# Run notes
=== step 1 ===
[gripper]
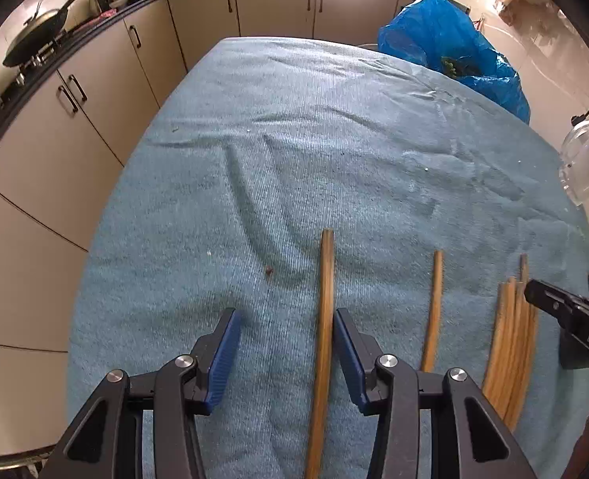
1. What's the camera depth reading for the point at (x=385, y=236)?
About 15 centimeters.
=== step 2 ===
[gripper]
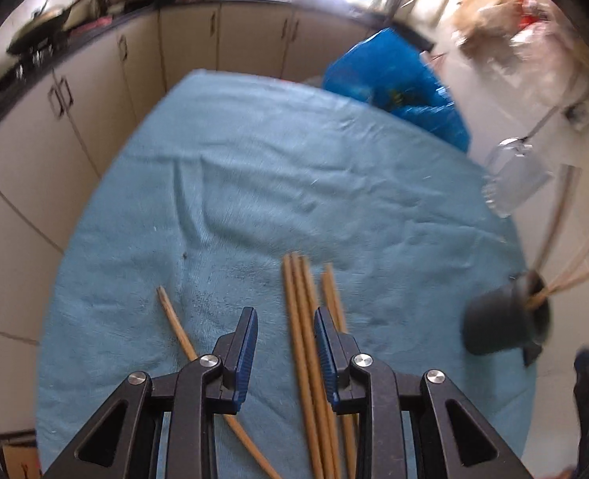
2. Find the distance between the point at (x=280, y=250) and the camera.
About 22 centimeters.
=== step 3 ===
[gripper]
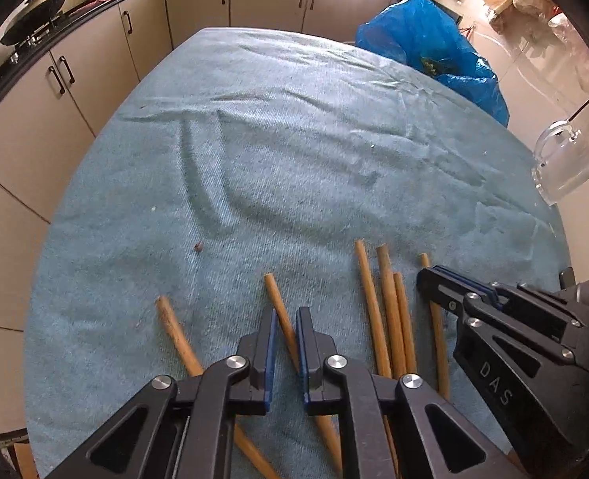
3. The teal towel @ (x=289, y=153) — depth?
About 17 centimeters.
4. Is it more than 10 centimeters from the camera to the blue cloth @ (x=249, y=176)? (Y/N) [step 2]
Y.
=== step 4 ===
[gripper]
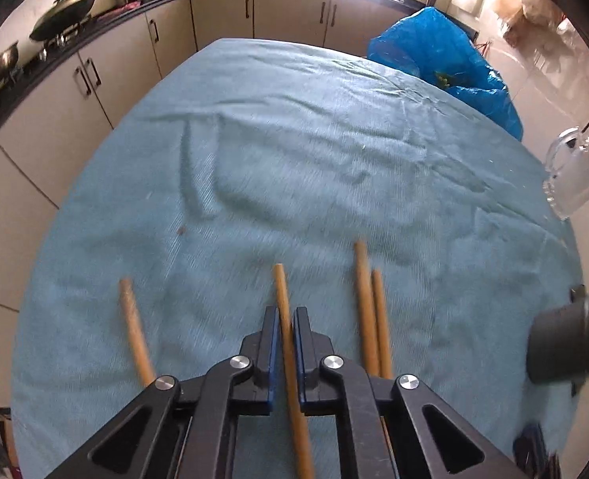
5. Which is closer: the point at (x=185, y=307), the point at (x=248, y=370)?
The point at (x=248, y=370).
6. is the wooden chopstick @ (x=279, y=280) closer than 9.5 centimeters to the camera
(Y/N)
N.
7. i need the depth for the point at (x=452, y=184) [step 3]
About 19 centimeters.
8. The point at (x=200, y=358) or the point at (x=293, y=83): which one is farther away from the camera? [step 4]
The point at (x=293, y=83).
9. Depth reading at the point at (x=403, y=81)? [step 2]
About 55 centimeters.
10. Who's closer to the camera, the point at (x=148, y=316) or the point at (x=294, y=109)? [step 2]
The point at (x=148, y=316).
